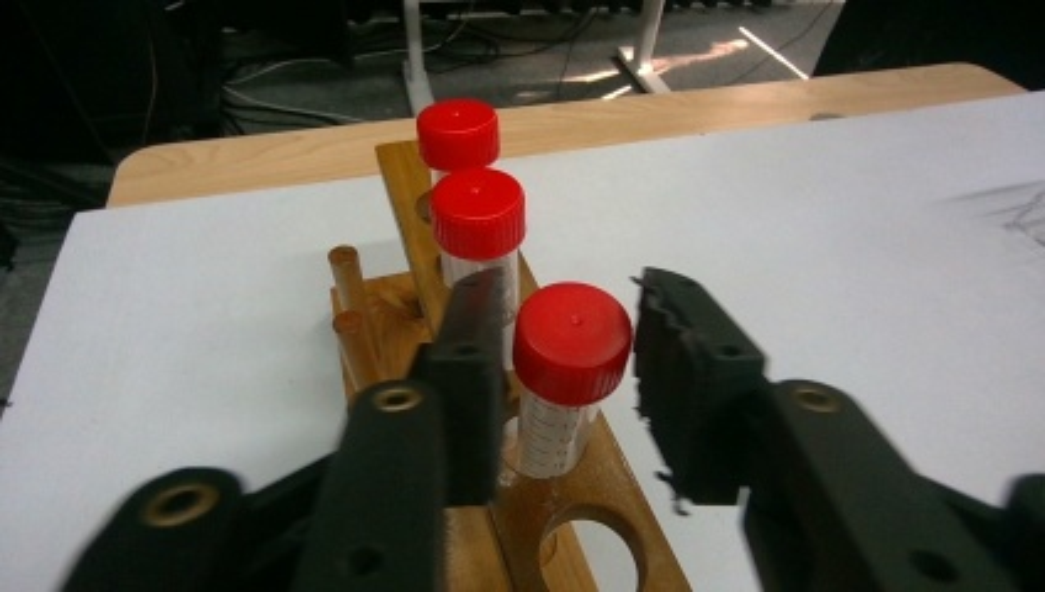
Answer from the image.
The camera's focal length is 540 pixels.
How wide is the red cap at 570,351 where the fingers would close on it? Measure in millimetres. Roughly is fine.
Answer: About 18 millimetres.
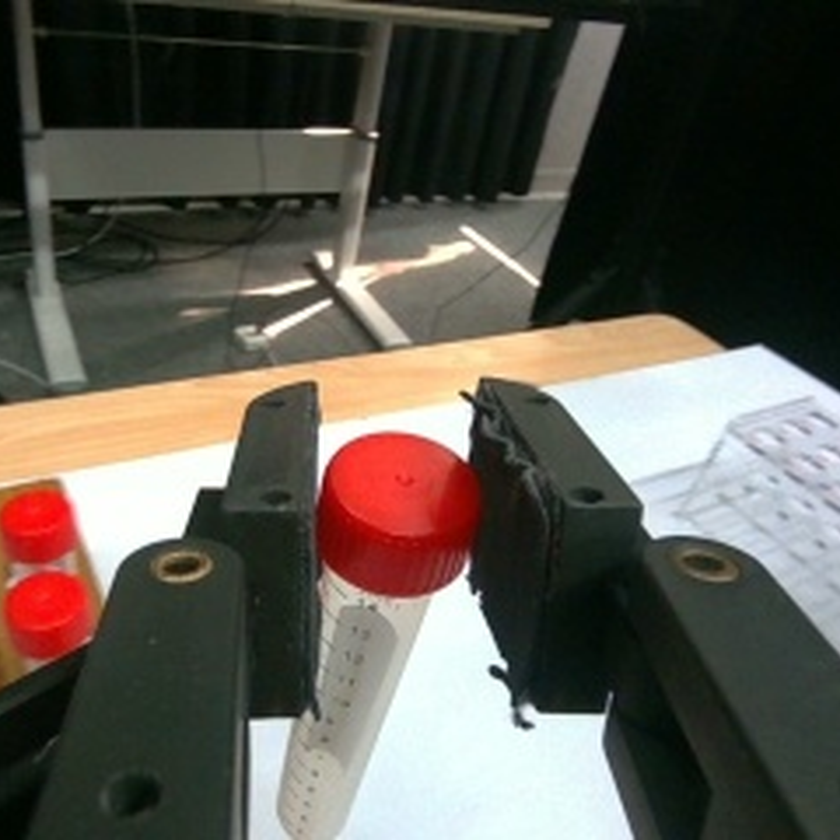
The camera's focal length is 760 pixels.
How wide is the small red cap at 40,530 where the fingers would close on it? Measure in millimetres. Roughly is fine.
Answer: About 19 millimetres.
